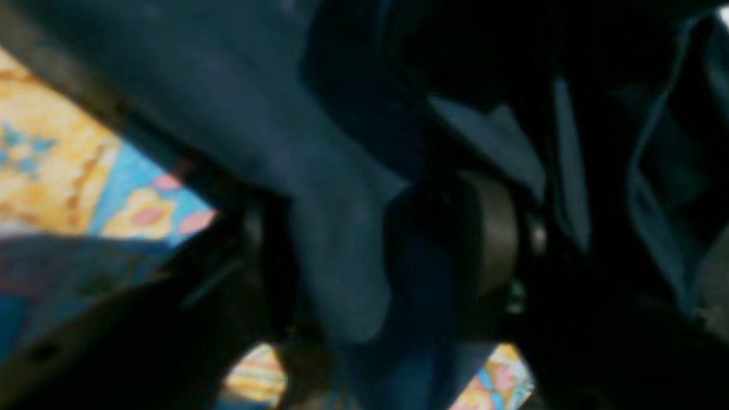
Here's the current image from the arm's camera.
Am I right that the point at (499, 385) is closer to the camera than the point at (71, 269), or not? Reply YES or NO. Answer: NO
Is the point at (272, 369) less than 22 cm out from the lens? Reply YES or NO. Answer: YES
How distant is the point at (30, 237) from the point at (201, 218)? Answer: 3.5 cm
Tell me the distance between the camera and the point at (315, 333). Answer: 12.7 cm
